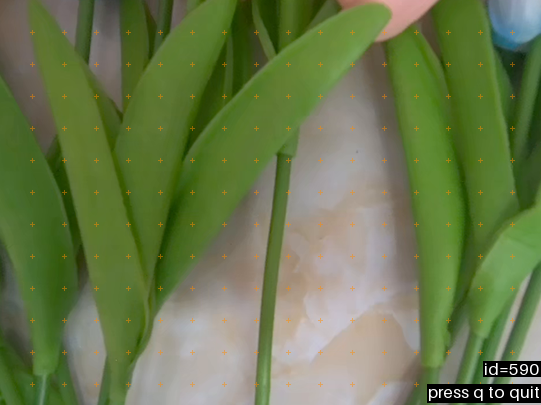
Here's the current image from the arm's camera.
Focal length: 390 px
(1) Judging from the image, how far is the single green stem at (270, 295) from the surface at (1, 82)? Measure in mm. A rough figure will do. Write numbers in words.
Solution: One hundred four millimetres
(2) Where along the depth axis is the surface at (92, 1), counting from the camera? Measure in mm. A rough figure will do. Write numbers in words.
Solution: One hundred forty-two millimetres
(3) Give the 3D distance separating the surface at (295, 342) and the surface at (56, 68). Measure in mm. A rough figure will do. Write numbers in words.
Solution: One hundred ten millimetres
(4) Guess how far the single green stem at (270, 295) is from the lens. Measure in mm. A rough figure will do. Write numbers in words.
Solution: One hundred thirty-seven millimetres
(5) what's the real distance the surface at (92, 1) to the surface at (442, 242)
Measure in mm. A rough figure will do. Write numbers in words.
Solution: One hundred forty millimetres
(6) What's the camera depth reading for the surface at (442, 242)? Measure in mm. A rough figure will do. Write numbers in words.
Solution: One hundred sixteen millimetres
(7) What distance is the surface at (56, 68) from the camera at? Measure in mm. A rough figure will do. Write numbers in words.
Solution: One hundred twelve millimetres
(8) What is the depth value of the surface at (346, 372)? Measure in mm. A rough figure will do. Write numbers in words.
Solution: One hundred thirty-eight millimetres
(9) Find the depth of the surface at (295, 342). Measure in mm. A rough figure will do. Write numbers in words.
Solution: One hundred forty-one millimetres
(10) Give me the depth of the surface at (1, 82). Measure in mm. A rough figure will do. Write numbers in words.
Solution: One hundred twenty-three millimetres
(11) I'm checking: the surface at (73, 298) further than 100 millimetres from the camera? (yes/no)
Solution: Yes
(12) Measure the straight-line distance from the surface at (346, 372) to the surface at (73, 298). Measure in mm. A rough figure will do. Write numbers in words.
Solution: One hundred one millimetres
